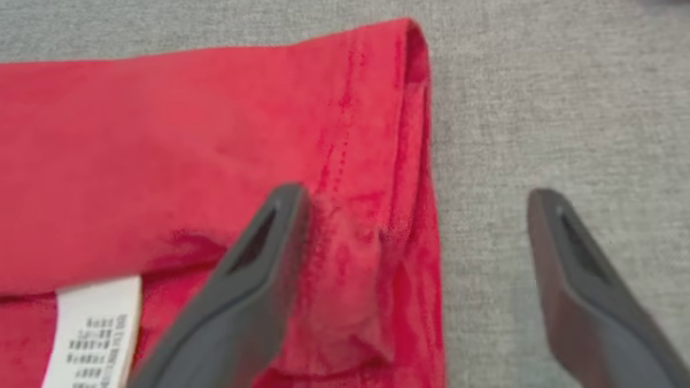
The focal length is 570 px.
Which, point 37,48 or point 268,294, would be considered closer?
point 268,294

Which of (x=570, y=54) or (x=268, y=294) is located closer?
(x=268, y=294)

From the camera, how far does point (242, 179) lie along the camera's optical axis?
132 mm

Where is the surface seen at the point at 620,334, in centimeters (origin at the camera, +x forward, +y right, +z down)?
(7.2, 3.7, 1.9)

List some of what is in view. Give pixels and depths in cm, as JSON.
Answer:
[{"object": "white label", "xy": [87, 352], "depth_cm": 12.7}]

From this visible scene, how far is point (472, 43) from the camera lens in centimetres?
16.2

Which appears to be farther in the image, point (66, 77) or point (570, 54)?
point (66, 77)

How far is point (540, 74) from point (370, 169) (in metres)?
0.060

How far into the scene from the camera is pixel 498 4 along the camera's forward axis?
0.553 feet

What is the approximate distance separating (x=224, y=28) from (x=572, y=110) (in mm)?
115

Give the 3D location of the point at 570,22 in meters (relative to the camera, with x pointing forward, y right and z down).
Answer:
(0.159, 0.067, -0.051)

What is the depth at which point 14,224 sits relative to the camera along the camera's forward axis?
0.510 ft

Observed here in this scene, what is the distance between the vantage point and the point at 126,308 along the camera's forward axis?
0.416 feet

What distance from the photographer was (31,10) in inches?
8.72

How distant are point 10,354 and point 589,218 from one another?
0.139m

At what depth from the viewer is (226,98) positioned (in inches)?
6.10

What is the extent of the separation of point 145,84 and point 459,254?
3.99 inches

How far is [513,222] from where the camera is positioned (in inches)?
5.15
